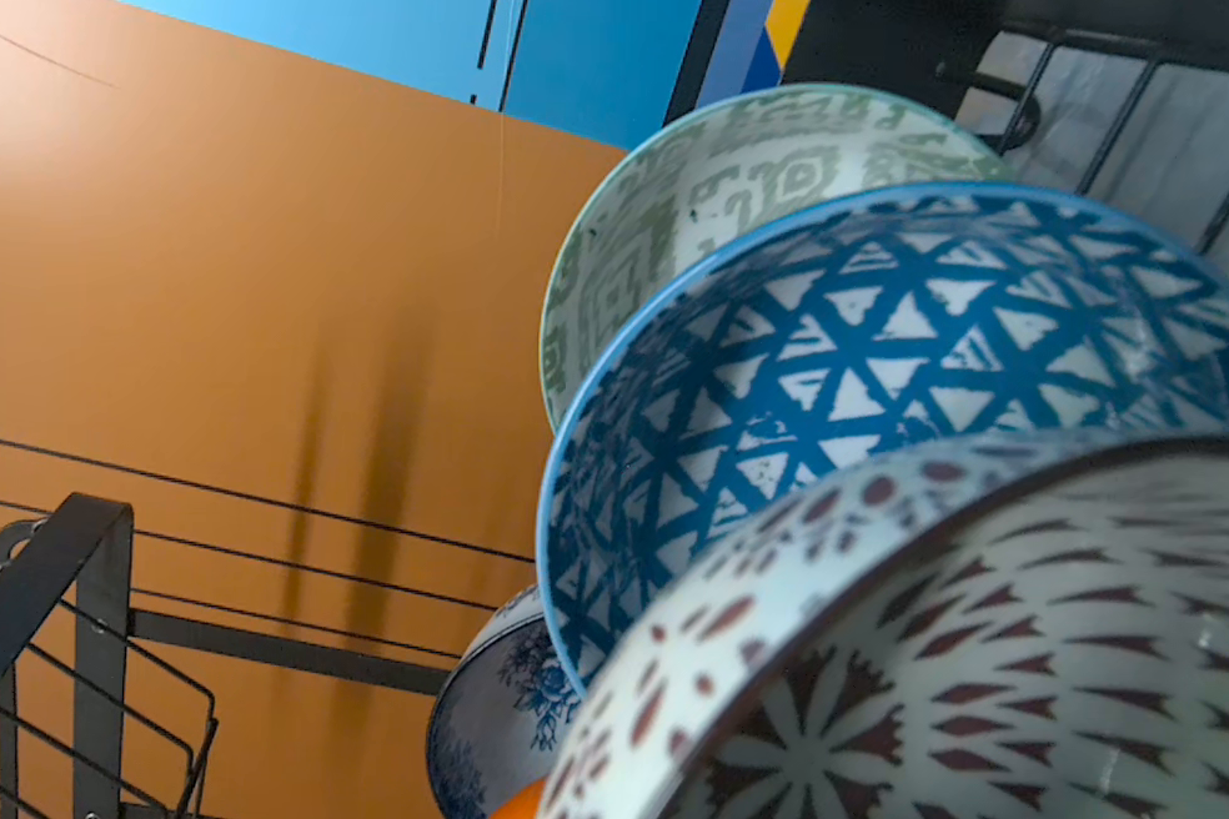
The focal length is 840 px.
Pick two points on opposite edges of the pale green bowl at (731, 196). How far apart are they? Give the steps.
Actual span ≈ 9.3 cm
Edge pixels: (543, 315), (924, 107)
Apparent span = √((924 - 543)² + (315 - 107)²) = 434 px
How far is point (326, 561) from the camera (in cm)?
43.8
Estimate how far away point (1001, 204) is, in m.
0.112
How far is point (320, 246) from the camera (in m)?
0.359
